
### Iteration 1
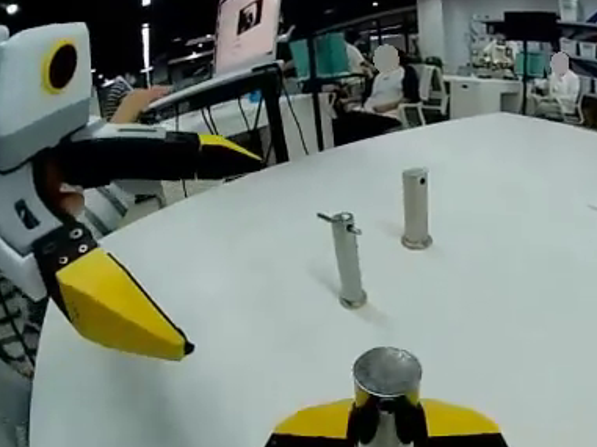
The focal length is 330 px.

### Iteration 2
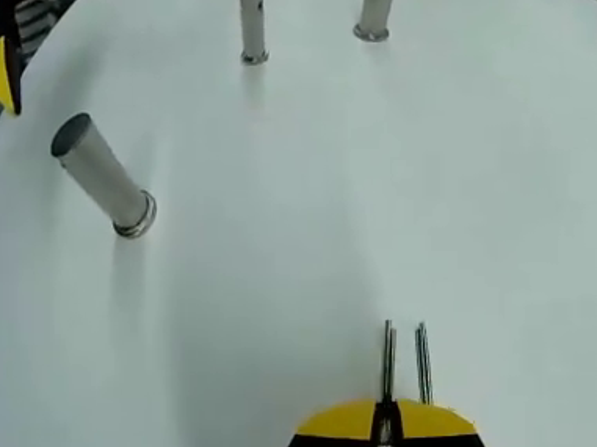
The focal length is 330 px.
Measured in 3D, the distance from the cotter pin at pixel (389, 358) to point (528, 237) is 10.2 cm.
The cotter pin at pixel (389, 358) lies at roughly 12.5 cm from the camera.
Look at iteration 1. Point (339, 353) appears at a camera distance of 17.4 cm.
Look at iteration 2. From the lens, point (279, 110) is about 18.5 cm away.
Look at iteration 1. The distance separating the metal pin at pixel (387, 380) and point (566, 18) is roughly 568.4 cm.
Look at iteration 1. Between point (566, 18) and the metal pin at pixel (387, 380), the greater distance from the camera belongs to point (566, 18).
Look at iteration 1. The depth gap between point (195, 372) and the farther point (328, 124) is 194.3 cm.
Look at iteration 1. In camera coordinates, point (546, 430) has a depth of 9.5 cm.
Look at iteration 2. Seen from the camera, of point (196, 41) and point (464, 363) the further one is point (196, 41).
